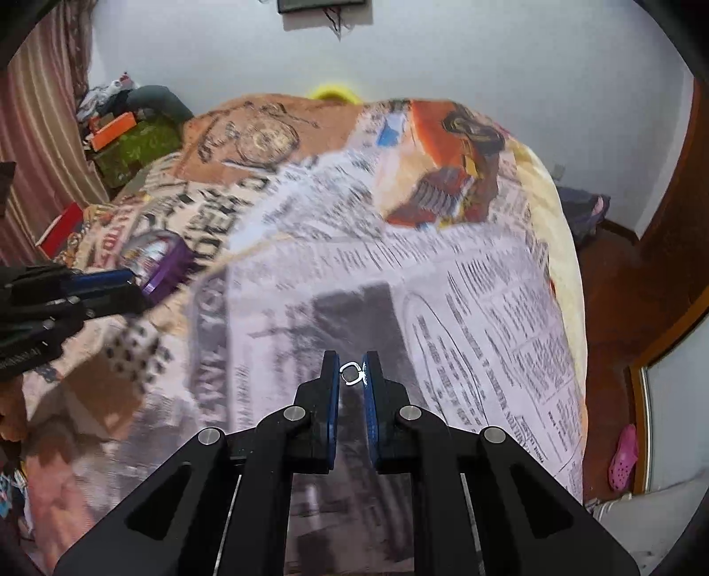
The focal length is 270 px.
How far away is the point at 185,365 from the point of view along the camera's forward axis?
14.9 cm

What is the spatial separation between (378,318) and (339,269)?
4.5cm

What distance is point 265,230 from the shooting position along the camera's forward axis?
25.3 cm

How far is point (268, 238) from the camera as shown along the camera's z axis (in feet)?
0.728

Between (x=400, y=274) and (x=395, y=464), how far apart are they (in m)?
0.149

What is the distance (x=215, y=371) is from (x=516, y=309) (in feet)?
0.713

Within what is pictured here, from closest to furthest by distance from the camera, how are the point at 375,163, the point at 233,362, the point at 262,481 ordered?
the point at 262,481 → the point at 233,362 → the point at 375,163

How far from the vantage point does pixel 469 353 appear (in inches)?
6.57

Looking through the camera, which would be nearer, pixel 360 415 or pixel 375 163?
pixel 360 415

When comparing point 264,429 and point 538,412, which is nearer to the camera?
point 264,429

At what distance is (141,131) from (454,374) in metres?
1.775

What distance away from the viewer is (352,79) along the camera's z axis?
99.8 centimetres

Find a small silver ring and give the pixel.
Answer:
(352, 373)

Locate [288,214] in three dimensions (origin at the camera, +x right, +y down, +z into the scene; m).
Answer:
(-0.055, -0.077, 0.256)

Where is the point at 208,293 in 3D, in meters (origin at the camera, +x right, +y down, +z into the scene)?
(-0.097, 0.001, 0.178)

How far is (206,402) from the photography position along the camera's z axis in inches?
5.16

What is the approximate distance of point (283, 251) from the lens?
20.0 cm

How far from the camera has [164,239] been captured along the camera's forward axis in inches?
9.68
